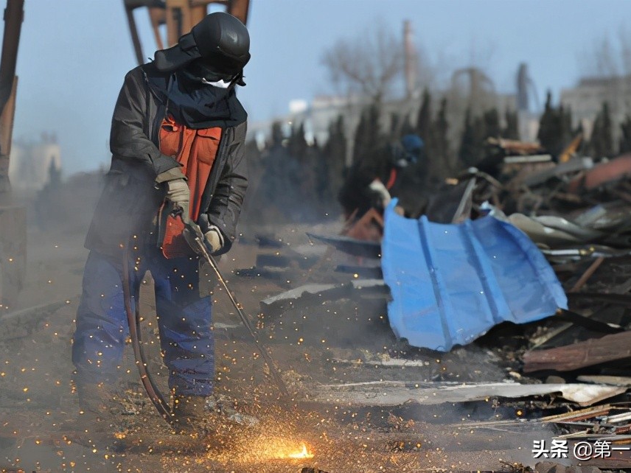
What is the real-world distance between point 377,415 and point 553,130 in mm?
28830

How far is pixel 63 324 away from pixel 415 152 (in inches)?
492

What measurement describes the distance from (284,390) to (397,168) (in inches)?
513

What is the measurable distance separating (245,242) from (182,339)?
2375mm

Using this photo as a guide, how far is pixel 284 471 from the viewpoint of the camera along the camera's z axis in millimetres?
7177

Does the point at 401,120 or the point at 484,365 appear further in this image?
the point at 401,120

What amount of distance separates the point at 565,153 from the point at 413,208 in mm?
7512

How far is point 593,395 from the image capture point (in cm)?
927

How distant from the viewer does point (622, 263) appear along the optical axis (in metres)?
13.1

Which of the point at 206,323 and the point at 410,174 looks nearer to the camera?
the point at 206,323

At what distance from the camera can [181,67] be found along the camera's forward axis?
304 inches

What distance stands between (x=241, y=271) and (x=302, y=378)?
76 cm

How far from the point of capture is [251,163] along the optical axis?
28153mm

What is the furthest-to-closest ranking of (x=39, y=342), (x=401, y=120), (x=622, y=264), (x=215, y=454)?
(x=401, y=120), (x=622, y=264), (x=39, y=342), (x=215, y=454)

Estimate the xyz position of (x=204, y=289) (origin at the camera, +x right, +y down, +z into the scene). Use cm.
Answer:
(-55, 26, 820)

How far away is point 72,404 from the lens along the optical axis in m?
8.58

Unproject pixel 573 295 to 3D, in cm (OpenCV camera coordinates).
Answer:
(196, 45, 1253)

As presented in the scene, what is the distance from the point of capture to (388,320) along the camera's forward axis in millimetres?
11433

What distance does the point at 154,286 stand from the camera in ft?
27.0

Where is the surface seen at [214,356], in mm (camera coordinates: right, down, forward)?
(-535, 641, 8810)

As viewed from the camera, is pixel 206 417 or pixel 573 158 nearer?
pixel 206 417

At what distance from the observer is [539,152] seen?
2810cm

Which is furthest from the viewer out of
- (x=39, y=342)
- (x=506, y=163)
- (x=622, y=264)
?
(x=506, y=163)
